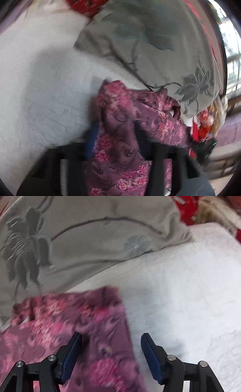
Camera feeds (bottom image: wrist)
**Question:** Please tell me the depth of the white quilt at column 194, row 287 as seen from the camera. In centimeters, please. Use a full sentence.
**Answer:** In camera coordinates, the white quilt at column 194, row 287 has a depth of 13.3 cm.

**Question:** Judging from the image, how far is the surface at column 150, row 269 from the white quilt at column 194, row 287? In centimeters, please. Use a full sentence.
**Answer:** The distance from the surface at column 150, row 269 to the white quilt at column 194, row 287 is 7.1 cm.

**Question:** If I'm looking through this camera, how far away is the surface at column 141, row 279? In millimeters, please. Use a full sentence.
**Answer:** Relative to the camera, the surface at column 141, row 279 sits at a depth of 167 mm.

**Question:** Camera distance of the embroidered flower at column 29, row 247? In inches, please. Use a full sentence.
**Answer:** The embroidered flower at column 29, row 247 lies at roughly 6.1 in from the camera.

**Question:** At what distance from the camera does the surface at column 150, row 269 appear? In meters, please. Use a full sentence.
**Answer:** The surface at column 150, row 269 has a depth from the camera of 0.172 m.

